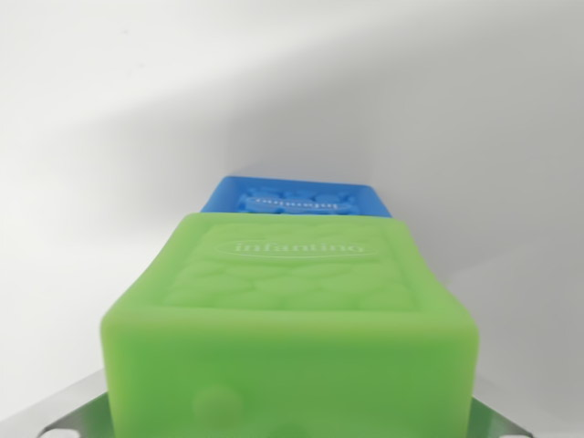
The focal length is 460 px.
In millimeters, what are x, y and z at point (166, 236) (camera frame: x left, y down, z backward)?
(49, 6, -170)

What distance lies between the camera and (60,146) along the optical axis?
6.36 inches

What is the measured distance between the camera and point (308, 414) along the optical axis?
71 millimetres

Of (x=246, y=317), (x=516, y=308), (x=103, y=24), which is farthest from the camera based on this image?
(x=516, y=308)

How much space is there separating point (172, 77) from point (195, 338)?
0.112m

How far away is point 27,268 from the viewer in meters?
0.175

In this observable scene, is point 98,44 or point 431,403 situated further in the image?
point 98,44

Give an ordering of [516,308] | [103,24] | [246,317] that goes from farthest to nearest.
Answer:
[516,308] > [103,24] > [246,317]

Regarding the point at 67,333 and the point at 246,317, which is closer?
the point at 246,317

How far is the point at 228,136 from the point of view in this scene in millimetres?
160

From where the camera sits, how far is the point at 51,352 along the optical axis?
0.608 ft

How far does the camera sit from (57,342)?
0.184m

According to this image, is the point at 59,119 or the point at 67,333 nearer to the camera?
the point at 59,119

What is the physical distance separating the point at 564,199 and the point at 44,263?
192 mm

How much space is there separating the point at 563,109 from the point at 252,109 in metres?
0.105

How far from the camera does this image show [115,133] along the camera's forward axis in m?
0.160

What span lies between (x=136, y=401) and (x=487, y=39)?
146 millimetres

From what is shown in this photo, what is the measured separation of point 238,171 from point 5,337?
0.116m

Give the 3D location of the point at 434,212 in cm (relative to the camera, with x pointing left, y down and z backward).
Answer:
(-4.9, -0.3, -16.8)

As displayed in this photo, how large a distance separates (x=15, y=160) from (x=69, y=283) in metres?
0.049

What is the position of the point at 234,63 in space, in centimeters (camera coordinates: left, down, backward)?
(2.1, -5.2, -15.3)

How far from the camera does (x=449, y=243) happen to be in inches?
6.73

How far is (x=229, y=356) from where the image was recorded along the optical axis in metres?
0.068
